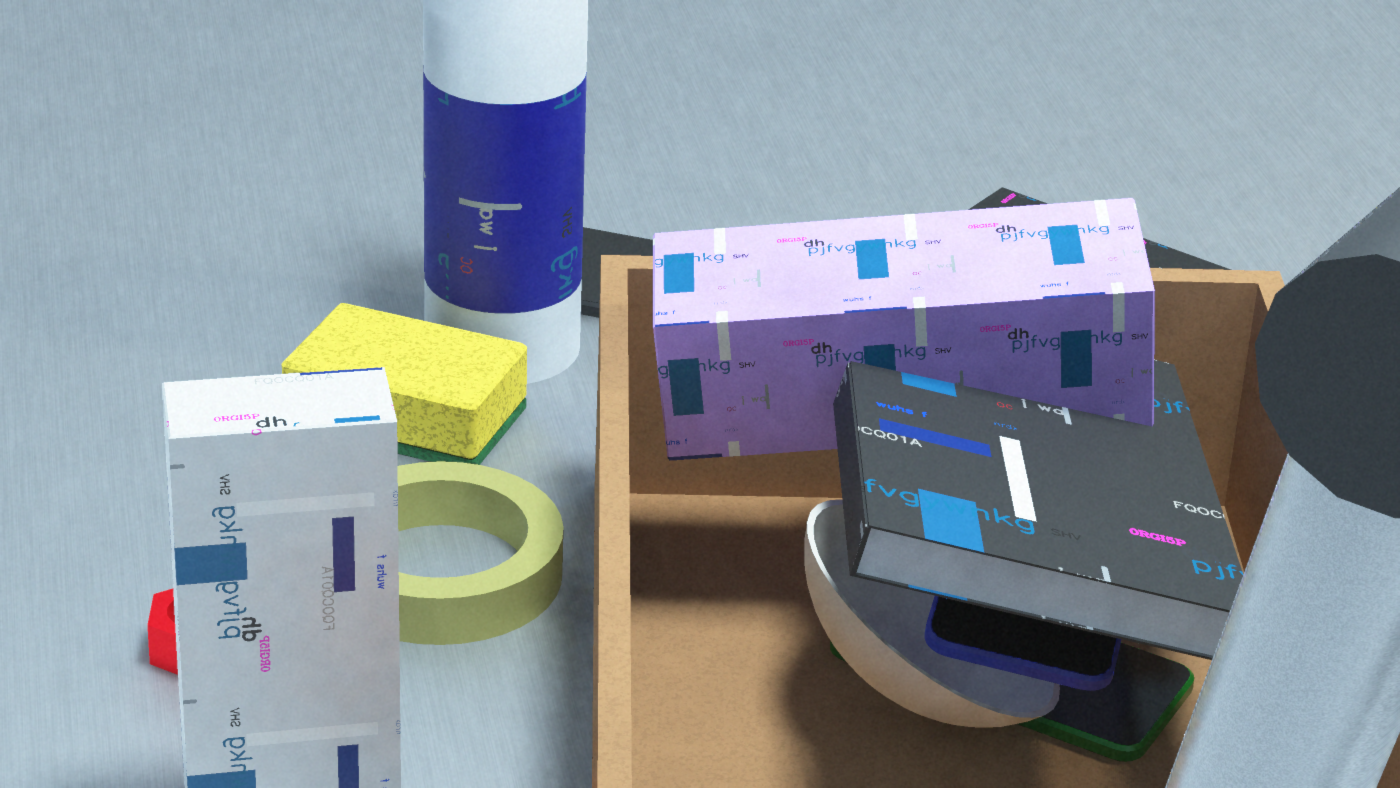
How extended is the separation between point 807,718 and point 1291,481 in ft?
2.151

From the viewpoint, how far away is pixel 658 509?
143.0 cm

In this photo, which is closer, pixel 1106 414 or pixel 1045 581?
pixel 1045 581

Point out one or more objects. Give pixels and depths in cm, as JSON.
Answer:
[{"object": "book", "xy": [1036, 507], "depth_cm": 121.2}]

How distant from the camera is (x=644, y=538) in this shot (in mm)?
1410

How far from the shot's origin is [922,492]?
1.197 m

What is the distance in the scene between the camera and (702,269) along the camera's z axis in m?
1.307

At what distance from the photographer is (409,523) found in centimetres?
141.3

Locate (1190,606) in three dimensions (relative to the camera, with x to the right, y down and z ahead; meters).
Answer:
(0.182, 0.079, 1.178)

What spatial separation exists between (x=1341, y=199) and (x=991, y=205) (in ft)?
0.726

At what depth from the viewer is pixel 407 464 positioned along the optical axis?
55.71 inches

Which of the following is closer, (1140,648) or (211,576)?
(211,576)

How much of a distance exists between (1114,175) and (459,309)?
421 mm

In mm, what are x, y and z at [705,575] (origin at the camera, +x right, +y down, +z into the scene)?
(2, 79, 1387)

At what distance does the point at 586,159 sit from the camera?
172.9 centimetres

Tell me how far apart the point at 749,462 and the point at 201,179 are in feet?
1.356

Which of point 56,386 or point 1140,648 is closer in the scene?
point 1140,648

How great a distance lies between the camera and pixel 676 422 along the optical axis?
51.43 inches
